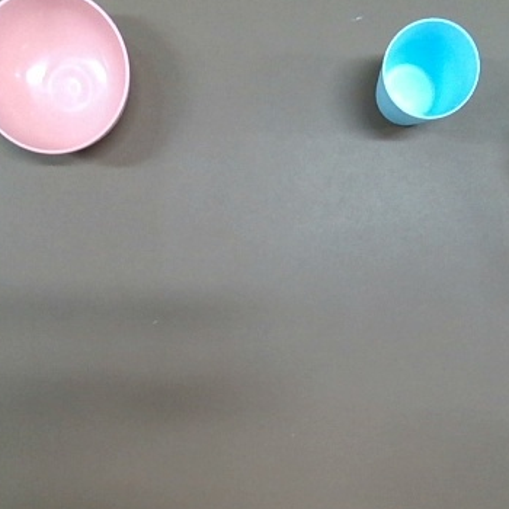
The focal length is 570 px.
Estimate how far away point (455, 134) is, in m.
0.527
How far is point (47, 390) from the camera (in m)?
0.567
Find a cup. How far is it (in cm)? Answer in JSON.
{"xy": [429, 71], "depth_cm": 50.9}
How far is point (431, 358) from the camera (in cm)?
55.9
